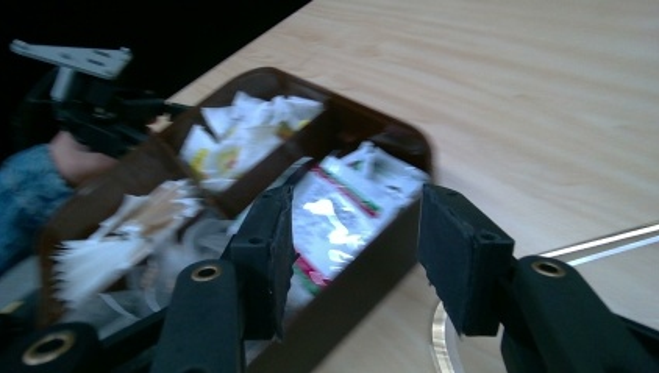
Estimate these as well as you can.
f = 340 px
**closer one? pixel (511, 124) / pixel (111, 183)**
Pixel (511, 124).

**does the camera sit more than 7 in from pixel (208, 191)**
Yes.

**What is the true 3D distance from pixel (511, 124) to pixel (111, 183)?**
About 14.1 in.

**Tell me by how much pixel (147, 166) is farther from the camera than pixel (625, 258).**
About 5.7 in.

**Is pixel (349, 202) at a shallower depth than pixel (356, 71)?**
Yes.

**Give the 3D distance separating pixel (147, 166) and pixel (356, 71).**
About 9.8 in.

